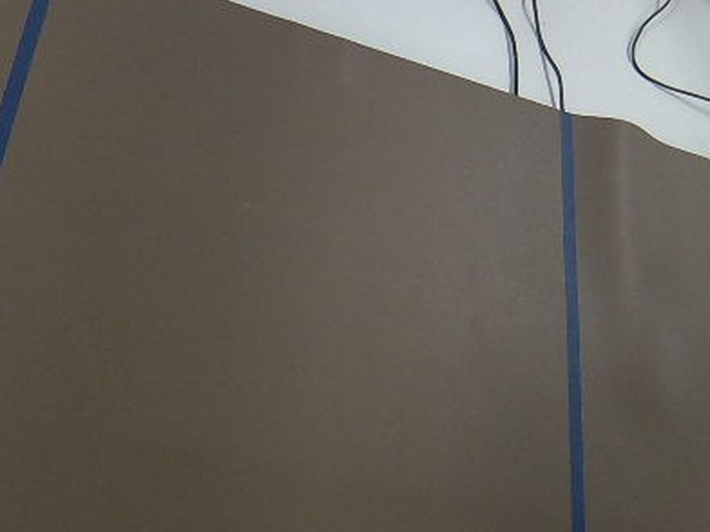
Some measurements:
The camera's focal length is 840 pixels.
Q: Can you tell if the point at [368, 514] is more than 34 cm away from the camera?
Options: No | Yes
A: Yes
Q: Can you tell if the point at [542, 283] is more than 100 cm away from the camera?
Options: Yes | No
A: No
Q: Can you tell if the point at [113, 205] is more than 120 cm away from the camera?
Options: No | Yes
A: No
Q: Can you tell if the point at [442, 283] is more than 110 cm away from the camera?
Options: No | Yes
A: No
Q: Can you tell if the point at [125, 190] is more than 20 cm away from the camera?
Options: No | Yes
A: Yes
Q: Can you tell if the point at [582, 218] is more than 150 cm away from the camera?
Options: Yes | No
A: No
